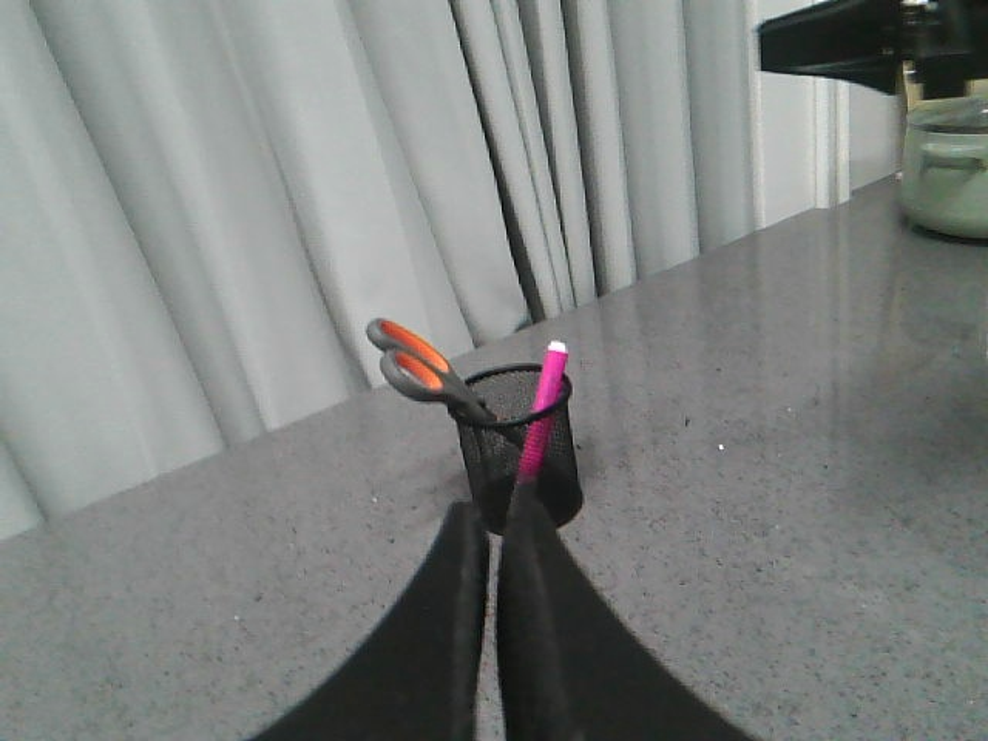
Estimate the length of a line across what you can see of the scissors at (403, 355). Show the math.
Actual size ≈ 9.1 cm
Endpoints: (370, 322), (464, 416)
Size in the image = √((464 − 370)² + (416 − 322)²) = 133 px
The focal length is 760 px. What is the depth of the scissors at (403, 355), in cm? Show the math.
Depth = focal length × actual size / size in the image = 760 × 9.1 / 133 = 52.0 cm
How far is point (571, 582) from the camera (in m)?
0.087
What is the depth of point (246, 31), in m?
0.680
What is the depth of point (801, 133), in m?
1.119
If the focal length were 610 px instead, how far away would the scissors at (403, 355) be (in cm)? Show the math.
Depth = focal length × actual size / size in the image = 610 × 9.1 / 133 = 41.7 cm
